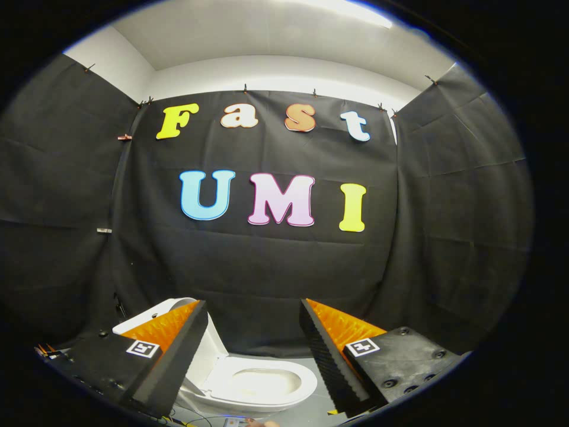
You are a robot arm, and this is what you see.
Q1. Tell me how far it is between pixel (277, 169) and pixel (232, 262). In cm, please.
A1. Around 64.7 centimeters.

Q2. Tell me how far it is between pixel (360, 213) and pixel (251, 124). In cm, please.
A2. Around 95.5 centimeters.

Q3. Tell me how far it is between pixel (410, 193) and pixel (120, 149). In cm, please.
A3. Around 208.1 centimeters.

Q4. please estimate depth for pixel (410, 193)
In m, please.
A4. 1.100 meters from the camera.

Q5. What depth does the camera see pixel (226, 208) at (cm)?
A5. Close to 101.8 centimeters.

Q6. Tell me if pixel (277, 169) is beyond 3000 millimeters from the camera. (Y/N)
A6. N.

